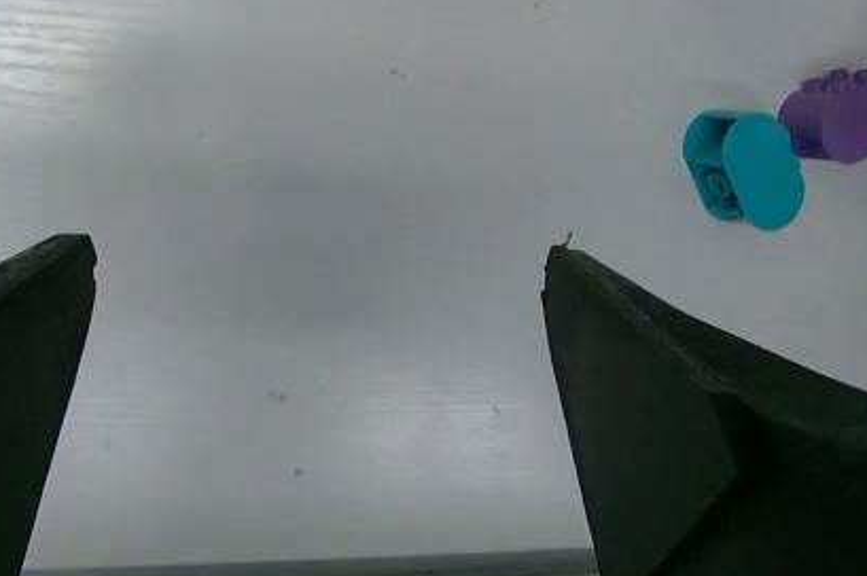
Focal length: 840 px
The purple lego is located 376 mm from the end effector's fingertips.
